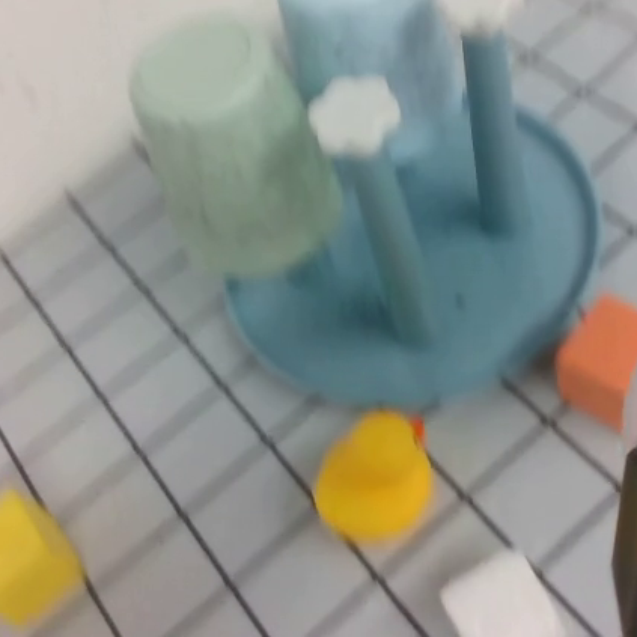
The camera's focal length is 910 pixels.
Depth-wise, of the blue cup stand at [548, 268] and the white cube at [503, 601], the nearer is the white cube.
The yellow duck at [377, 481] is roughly 5 cm across.
